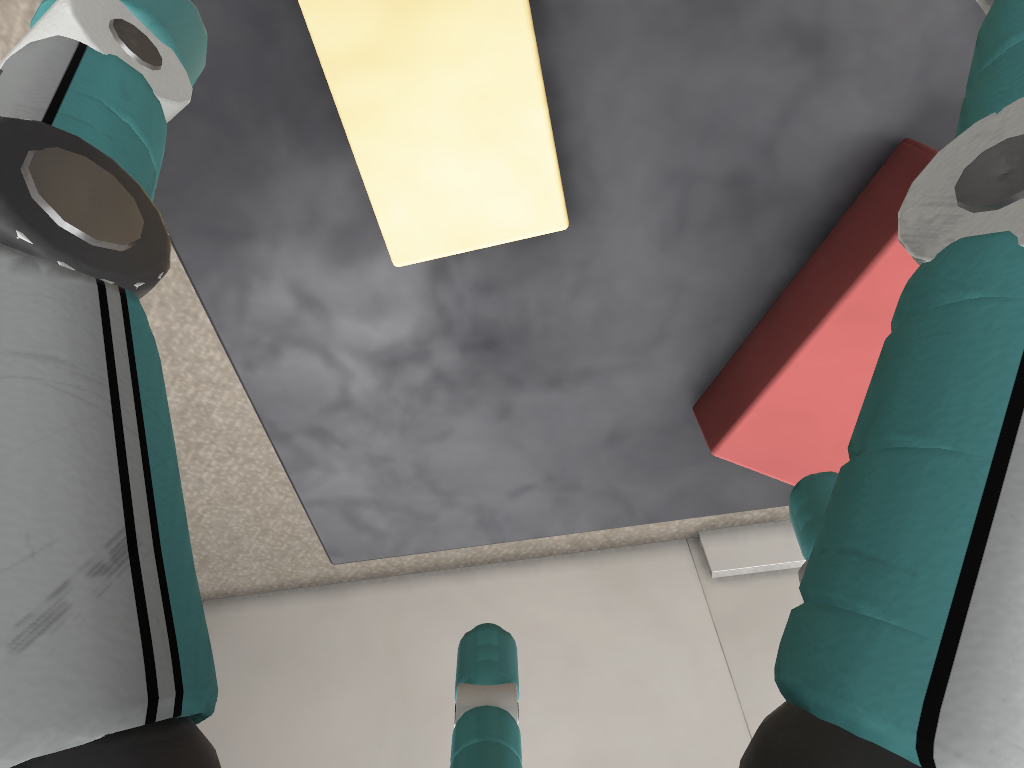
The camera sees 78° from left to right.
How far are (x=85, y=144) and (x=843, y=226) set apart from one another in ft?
0.71

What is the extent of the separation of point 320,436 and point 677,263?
6.28 inches

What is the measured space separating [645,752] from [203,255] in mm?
874

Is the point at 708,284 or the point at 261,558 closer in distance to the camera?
the point at 708,284

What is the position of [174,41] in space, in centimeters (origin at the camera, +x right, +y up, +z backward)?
(-4.6, 4.7, -8.6)

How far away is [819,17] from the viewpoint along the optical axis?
182 mm

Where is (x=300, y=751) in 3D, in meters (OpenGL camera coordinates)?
(-0.309, -0.537, -0.922)

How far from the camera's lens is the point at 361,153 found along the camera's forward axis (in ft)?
0.62

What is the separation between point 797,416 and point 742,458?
25mm

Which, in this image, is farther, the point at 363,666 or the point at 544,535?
the point at 363,666

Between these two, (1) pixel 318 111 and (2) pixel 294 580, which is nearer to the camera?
(1) pixel 318 111

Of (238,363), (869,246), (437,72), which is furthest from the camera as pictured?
(238,363)

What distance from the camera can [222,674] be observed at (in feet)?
3.44

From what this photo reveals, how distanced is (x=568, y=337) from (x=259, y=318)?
0.379 feet

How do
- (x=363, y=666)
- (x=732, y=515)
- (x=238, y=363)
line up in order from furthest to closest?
1. (x=732, y=515)
2. (x=363, y=666)
3. (x=238, y=363)

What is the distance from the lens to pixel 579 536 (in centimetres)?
111.3

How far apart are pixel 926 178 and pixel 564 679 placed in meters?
1.00

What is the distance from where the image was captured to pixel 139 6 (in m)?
0.08

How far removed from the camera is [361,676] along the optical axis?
100.4 cm

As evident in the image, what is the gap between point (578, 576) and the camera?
3.584 ft

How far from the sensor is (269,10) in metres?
0.18

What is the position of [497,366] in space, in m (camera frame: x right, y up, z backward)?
(-0.006, 0.007, -0.248)

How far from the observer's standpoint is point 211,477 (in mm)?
1011
